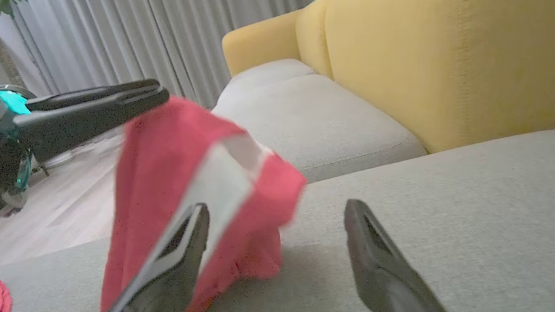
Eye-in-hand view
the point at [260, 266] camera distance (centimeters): 26
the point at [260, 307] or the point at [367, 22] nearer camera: point at [260, 307]
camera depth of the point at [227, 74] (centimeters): 373
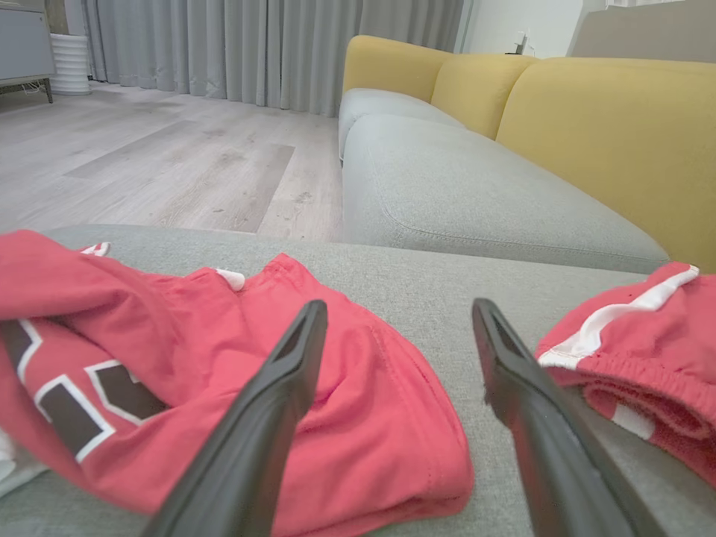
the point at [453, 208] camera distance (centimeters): 57
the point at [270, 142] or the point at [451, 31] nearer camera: point at [270, 142]
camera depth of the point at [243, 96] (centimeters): 336
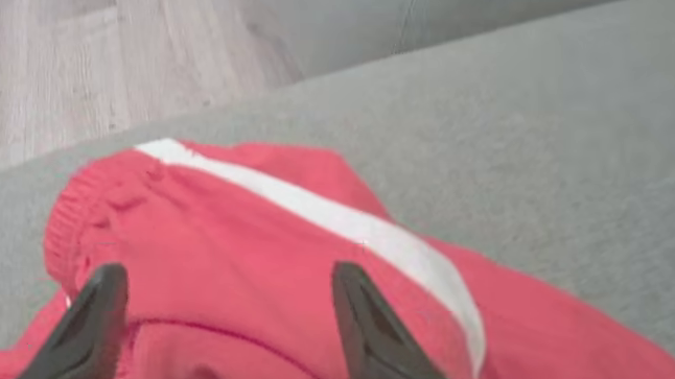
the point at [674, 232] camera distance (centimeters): 24
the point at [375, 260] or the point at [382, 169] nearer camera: point at [375, 260]
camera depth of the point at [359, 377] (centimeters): 8
